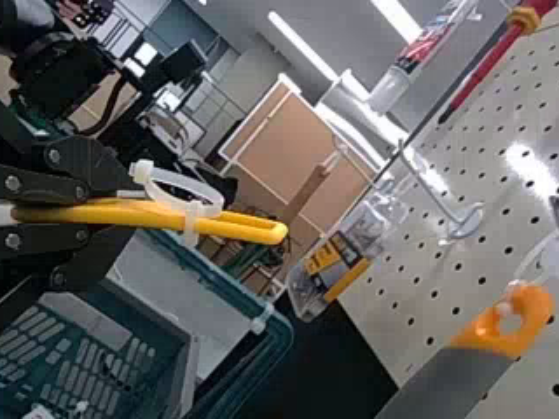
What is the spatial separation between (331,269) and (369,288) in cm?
10.6

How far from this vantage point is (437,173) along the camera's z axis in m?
0.417

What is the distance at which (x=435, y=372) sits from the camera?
0.458ft

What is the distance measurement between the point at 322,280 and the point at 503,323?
167 mm

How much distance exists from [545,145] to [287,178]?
10.940 feet

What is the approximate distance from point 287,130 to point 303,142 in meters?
0.192

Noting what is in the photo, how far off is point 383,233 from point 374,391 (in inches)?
5.82

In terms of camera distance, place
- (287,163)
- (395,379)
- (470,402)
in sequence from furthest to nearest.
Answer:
1. (287,163)
2. (395,379)
3. (470,402)

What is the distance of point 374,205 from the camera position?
322 mm

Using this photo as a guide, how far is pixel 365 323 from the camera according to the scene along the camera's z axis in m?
0.352

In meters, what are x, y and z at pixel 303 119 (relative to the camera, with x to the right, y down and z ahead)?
(0.234, -0.880, 3.703)

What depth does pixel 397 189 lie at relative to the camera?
465mm

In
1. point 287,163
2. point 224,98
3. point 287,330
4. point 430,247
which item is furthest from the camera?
point 224,98

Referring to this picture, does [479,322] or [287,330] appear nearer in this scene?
[479,322]

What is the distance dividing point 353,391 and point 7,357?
1.037ft

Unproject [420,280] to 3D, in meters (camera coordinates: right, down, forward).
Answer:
(0.124, 0.062, 0.329)

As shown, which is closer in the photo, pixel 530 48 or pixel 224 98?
pixel 530 48

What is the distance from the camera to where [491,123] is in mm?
395

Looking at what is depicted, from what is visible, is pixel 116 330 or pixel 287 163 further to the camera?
pixel 287 163

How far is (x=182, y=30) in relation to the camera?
5501mm

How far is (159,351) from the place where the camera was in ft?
1.235

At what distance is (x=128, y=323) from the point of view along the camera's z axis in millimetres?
366

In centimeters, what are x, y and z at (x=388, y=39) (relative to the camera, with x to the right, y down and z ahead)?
(111.9, -174.5, 381.3)
